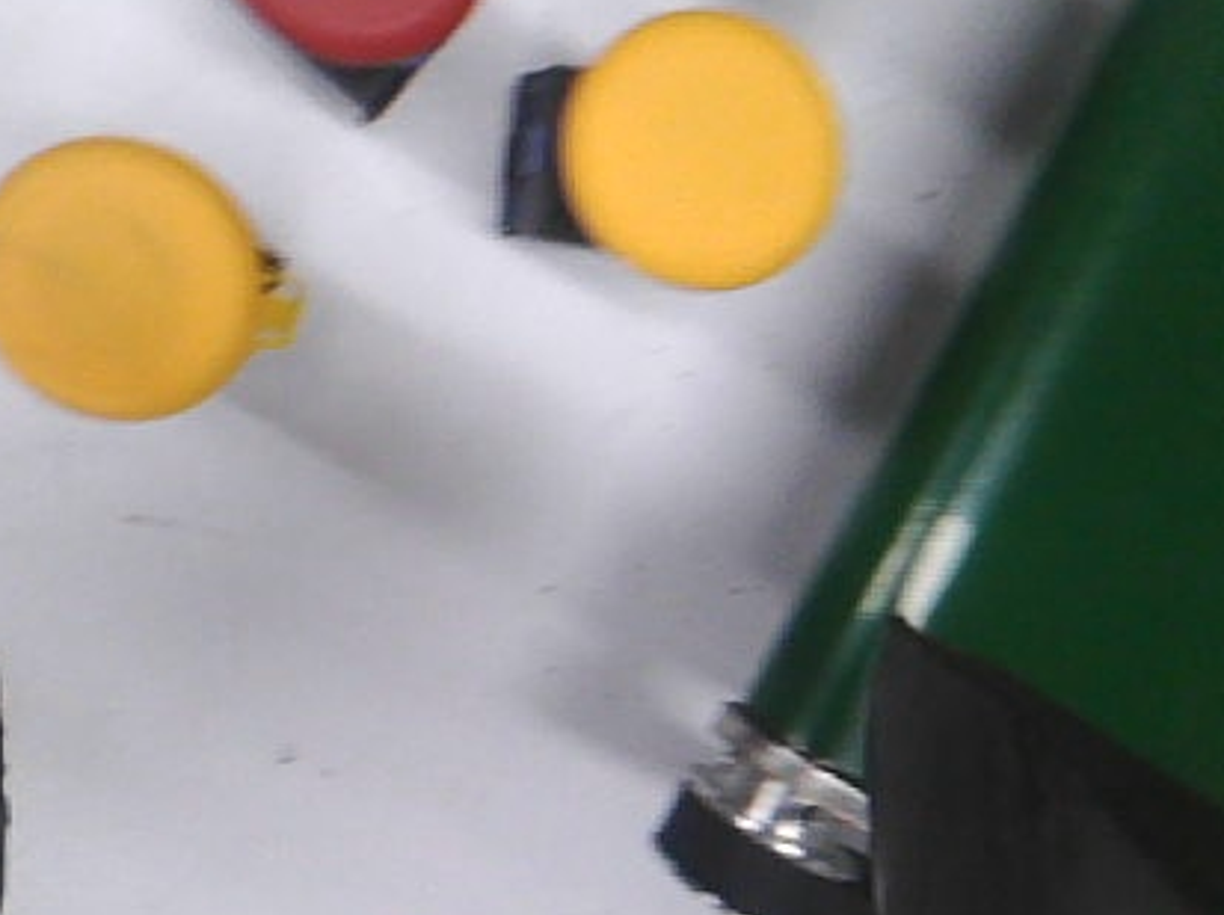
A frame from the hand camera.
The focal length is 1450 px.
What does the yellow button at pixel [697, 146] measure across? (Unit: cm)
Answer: approximately 3.8 centimetres
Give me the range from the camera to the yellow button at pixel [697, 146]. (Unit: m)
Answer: approximately 0.195 metres
